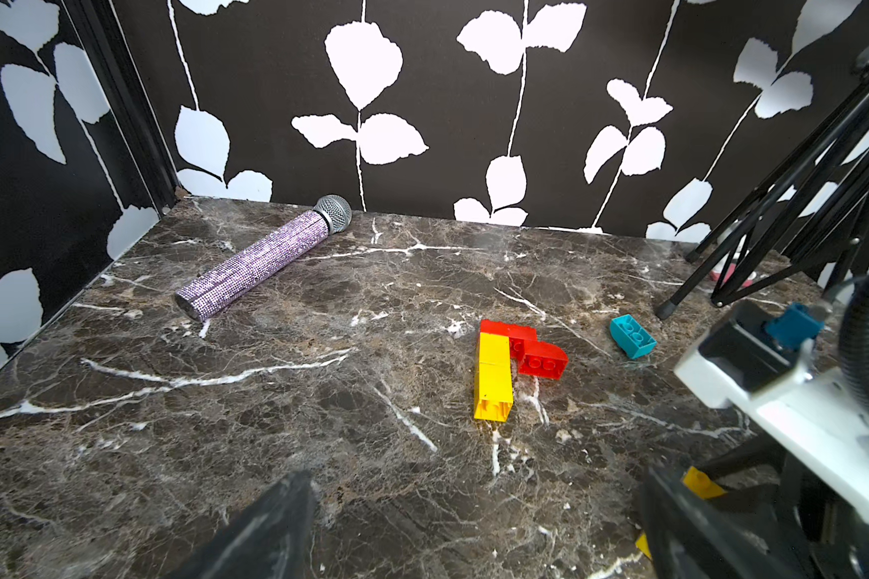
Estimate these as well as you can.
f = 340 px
1. Would a small pan to the left move the microphone located at [236, 274] closer to the edge of the picture?
A: no B: yes
A
2. After a left-right mirror of this image, would the microphone located at [236, 274] sit in the right or left half?
A: right B: left
A
3. If a banner gradually covered the image from the bottom up, which of the yellow brick located at [494, 377] or the microphone located at [236, 274] would be hidden first?
A: the microphone B: the yellow brick
B
4. Ranking the objects by how close they appear to the image's bottom edge, closest first, does the yellow brick located at [494, 377] rank above the microphone located at [236, 274]?
A: no B: yes
B
